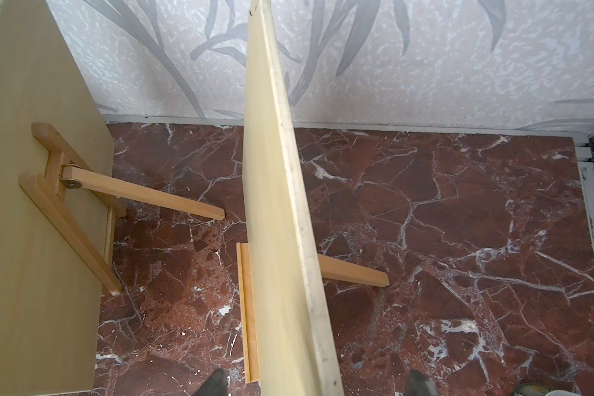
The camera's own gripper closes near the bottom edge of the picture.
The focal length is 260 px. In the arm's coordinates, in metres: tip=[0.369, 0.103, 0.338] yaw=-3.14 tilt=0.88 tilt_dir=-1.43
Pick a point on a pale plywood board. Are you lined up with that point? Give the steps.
Pale plywood board: at (26, 290)
Going straight down, the gripper lands at: (319, 378)
Error right in the picture: about -0.333 m
Error up in the picture: about 0.062 m
Picture right, in the arm's axes = (cos(yaw), sin(yaw)) = (cos(-3.14), sin(-3.14)) = (-1.000, -0.002)
Picture up, in the arm's axes = (-sin(yaw), cos(yaw)) = (0.002, -1.000)
Move = error right * picture right + error up * picture up = -0.333 * (-1.000, -0.002) + 0.062 * (0.002, -1.000) = (0.333, -0.061) m
Target = tip + move = (0.369, 0.103) + (0.333, -0.061) = (0.702, 0.042) m
Distance to move = sqrt(0.333^2 + (-0.061)^2) = 0.339 m
Lined up (within 0.02 m)? 0.339 >= 0.02, so no
